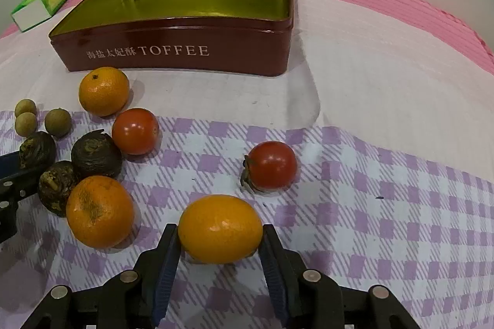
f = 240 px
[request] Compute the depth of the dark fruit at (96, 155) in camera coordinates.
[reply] That's 13.5 cm.
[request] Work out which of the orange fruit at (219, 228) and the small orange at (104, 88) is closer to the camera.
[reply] The orange fruit, I think.
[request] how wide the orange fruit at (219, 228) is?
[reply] 3.9 cm, roughly.
